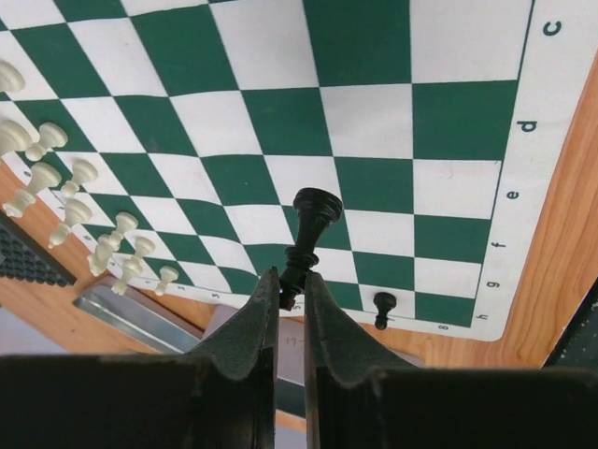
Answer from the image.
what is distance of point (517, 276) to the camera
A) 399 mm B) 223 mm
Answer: B
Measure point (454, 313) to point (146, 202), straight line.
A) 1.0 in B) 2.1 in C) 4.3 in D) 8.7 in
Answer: D
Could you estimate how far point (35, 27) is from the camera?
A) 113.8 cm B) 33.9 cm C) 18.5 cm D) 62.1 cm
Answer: C
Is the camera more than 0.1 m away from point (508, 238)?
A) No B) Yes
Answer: B
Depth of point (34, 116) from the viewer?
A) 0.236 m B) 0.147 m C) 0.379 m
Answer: A
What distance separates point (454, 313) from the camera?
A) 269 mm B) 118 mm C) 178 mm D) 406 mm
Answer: A
